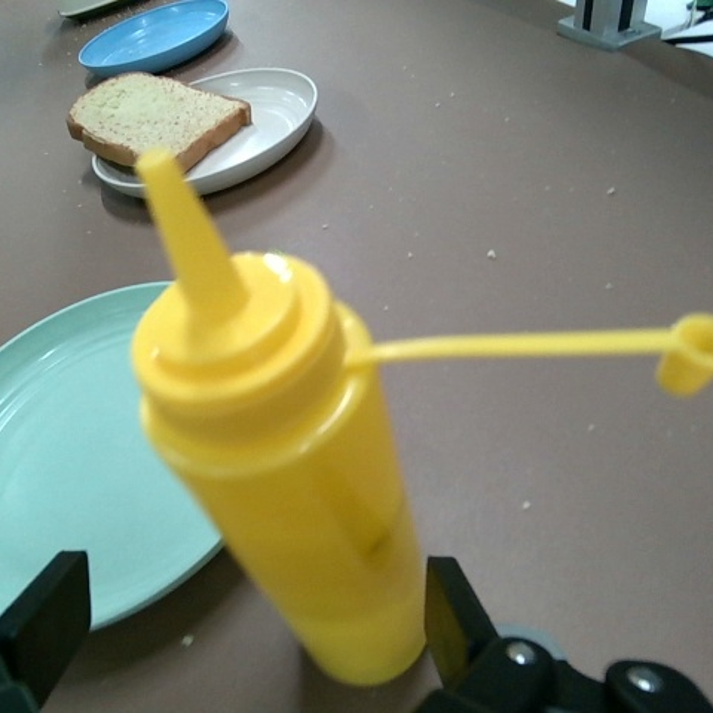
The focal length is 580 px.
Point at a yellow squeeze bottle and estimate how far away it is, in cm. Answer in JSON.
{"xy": [275, 431], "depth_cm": 9.2}
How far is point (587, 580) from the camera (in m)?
0.198
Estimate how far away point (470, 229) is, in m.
0.345
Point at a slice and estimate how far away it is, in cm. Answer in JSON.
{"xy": [137, 112], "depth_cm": 50.3}
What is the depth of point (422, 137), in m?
0.433
